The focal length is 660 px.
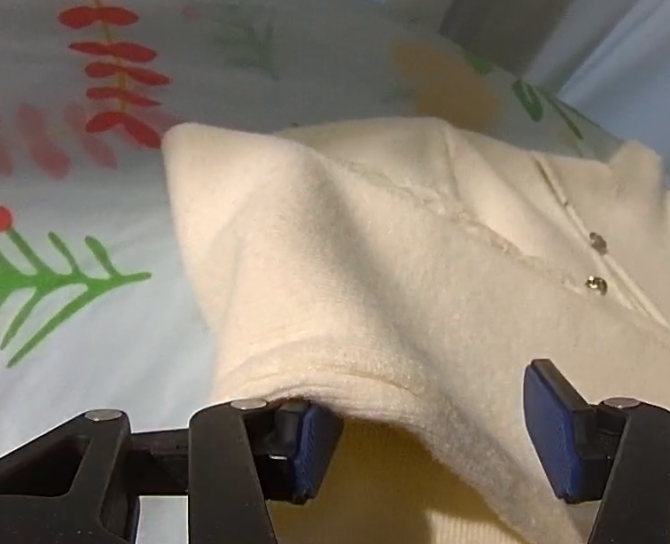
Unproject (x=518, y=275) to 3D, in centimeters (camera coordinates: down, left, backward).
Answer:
(0.2, -6.0, -21.3)

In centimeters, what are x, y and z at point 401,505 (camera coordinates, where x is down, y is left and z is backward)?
(6.4, -1.6, -17.3)

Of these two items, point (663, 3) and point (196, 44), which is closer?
point (196, 44)

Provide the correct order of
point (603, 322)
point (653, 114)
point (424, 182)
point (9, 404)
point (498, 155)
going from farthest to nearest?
point (653, 114), point (498, 155), point (424, 182), point (603, 322), point (9, 404)

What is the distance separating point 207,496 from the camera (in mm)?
80

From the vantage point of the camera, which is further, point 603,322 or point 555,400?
point 603,322

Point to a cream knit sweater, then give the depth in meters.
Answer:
(474, 268), 0.205 meters

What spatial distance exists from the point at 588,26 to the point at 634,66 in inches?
1.74

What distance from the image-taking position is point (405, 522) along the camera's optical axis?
171 mm

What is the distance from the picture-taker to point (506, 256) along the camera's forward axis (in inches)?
8.63

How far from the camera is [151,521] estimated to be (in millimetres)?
147

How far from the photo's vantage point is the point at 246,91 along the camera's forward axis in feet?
0.86

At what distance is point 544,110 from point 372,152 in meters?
0.14

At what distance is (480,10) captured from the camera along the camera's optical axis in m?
0.38

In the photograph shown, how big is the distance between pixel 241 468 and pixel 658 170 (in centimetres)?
31.8

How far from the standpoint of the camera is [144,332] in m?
0.18

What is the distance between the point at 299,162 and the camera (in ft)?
0.62

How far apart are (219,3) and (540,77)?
219 mm
